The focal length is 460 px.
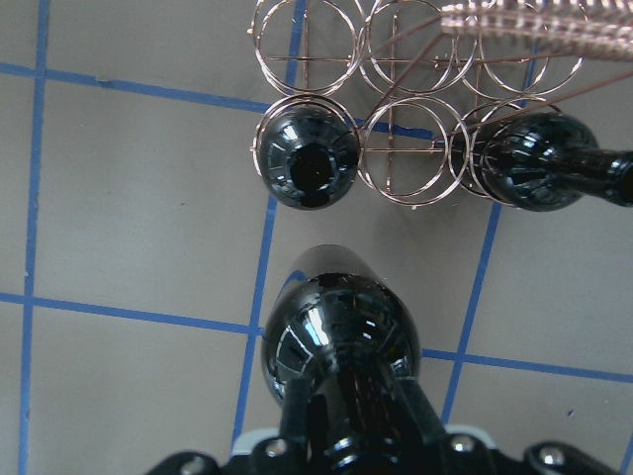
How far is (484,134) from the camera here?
36.1 centimetres

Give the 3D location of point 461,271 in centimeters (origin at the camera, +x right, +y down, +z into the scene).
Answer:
(15.4, 4.1, 50.6)

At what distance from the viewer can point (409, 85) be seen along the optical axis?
0.465 meters

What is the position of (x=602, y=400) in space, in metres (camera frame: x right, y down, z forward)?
(0.336, 0.199, 0.545)

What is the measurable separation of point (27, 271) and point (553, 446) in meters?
0.532

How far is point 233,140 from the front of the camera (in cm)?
46.9

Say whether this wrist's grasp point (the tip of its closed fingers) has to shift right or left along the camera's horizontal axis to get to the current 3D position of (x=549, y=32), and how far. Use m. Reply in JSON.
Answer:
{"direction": "right", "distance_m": 0.067}

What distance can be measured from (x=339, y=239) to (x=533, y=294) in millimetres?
228

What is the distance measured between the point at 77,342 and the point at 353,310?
0.427 m

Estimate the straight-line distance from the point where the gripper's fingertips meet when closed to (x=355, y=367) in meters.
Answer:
0.013

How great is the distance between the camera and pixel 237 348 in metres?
0.514

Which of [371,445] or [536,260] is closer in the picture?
[371,445]

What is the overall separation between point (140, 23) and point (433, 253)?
37.9 cm

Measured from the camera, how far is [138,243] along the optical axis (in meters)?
0.487

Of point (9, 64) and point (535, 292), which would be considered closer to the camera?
point (9, 64)

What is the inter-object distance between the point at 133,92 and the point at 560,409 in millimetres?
596

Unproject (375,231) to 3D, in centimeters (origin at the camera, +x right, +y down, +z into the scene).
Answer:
(5.7, -0.4, 49.3)

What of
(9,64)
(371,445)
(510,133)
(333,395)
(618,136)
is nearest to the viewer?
(371,445)

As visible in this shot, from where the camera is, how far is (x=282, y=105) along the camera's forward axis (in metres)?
0.378

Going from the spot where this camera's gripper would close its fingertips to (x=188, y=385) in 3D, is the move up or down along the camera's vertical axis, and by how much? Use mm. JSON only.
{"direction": "down", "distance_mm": 112}

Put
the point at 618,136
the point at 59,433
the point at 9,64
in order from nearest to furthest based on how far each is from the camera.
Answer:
the point at 9,64, the point at 618,136, the point at 59,433

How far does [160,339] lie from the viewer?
0.509 meters

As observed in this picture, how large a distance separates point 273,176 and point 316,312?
0.133 metres

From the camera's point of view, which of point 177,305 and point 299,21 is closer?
point 299,21

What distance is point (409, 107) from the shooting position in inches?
18.47

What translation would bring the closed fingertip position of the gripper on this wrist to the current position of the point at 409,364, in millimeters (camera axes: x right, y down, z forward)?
(28, -2, 44)

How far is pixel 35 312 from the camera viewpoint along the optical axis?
0.497 metres
